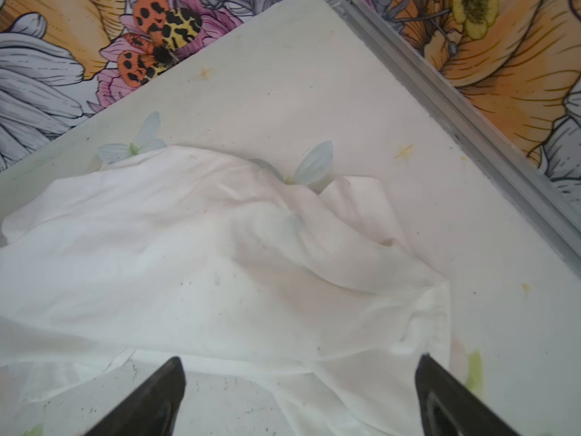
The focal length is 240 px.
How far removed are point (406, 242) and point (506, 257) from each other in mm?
76

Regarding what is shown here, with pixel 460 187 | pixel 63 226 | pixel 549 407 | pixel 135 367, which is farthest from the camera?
pixel 63 226

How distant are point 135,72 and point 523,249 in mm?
547

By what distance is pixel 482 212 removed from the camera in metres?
0.21

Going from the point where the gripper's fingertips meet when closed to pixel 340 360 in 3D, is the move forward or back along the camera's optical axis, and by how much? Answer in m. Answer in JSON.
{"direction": "forward", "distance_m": 0.099}

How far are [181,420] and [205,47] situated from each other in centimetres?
45.5

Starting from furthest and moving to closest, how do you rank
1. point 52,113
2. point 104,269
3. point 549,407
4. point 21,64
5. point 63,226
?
point 52,113
point 21,64
point 63,226
point 104,269
point 549,407

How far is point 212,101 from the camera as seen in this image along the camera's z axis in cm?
34.9

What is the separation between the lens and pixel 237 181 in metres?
0.24

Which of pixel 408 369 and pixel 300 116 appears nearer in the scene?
pixel 408 369

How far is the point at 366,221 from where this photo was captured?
231mm

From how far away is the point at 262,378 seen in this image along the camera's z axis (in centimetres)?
20.6

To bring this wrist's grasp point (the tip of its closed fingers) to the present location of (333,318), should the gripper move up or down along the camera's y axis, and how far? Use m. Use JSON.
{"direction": "down", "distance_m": 0.019}

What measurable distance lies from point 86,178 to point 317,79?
0.991 ft

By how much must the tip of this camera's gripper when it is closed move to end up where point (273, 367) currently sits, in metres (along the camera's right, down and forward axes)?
(-0.016, 0.063, 0.108)

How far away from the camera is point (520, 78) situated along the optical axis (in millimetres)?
233

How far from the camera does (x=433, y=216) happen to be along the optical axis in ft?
0.71

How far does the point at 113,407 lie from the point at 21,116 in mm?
430

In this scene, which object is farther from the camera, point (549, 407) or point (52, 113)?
point (52, 113)

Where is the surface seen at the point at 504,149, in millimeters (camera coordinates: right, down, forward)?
(230, -68, 255)

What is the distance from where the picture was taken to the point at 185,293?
0.658ft

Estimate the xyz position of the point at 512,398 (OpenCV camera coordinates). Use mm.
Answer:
(156, 118, 158)

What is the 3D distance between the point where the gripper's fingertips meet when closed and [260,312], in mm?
96

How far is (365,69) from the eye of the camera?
0.30 m

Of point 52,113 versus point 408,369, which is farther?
point 52,113

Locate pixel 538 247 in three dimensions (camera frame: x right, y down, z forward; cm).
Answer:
(19.9, 2.2, 18.6)

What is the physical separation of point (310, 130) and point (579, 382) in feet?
0.97
